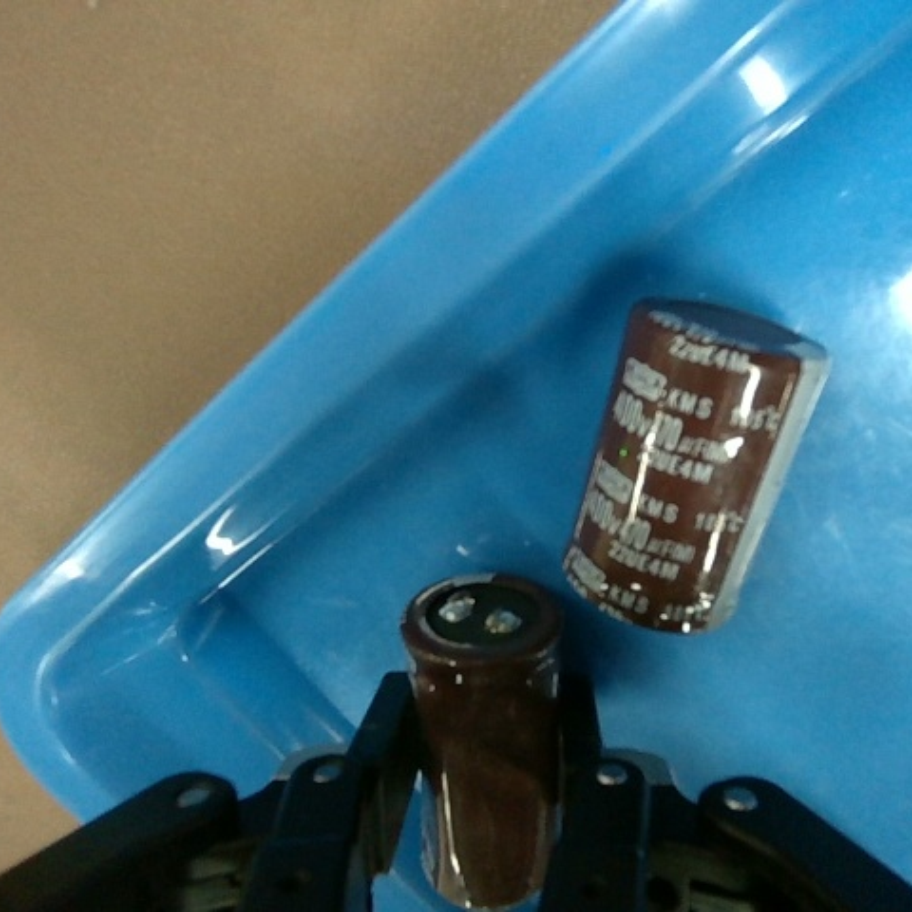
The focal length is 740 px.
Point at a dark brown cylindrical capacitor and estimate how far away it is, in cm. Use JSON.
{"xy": [481, 635], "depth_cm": 13.1}
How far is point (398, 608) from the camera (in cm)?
15.6
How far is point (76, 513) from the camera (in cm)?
16.7
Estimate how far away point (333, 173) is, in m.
0.127
